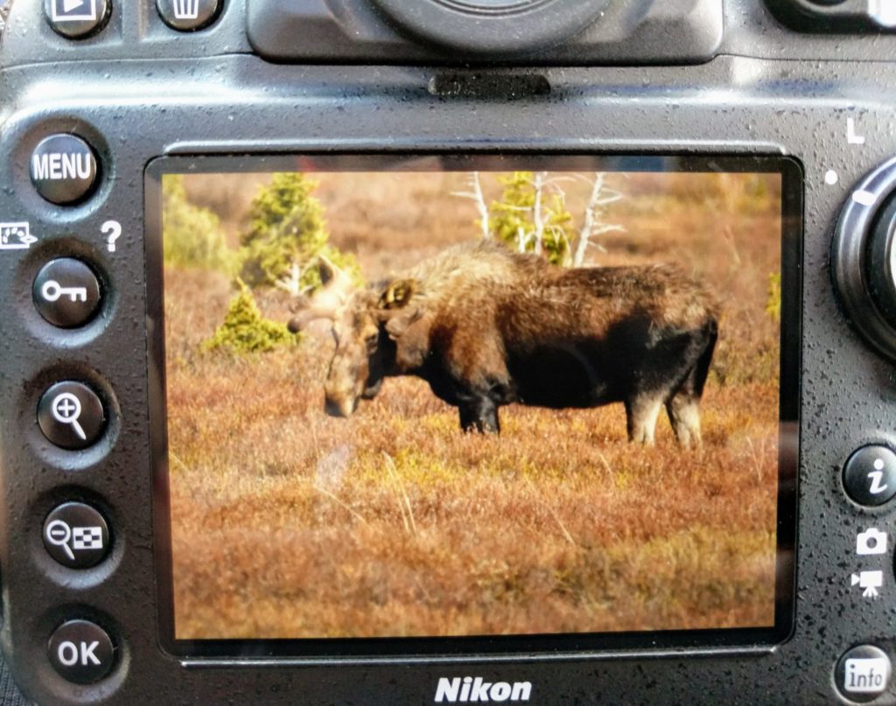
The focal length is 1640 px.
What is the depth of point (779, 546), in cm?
17.6
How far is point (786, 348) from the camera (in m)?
0.17
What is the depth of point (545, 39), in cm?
16.9
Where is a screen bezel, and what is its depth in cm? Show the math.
Pixel: (525, 639)
Endpoints: (149, 415), (798, 407)
Size in the image = √((798 - 149)² + (415 - 407)²) = 649 px
True size ≈ 6.9 cm
Depth = focal length × true size / size in the image = 1640 × 6.9 / 649 = 17.4 cm
